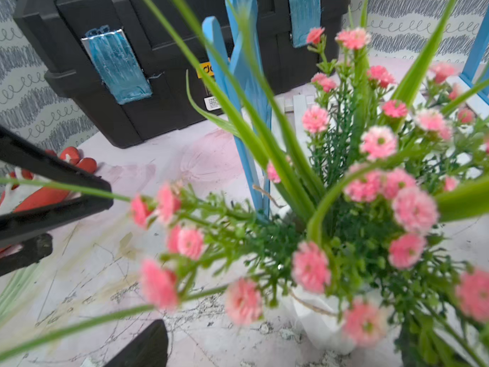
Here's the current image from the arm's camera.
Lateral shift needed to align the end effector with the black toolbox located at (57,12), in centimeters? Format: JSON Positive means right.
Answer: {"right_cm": -23.2}
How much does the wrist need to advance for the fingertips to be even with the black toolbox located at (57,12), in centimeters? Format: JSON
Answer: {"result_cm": 23.2}
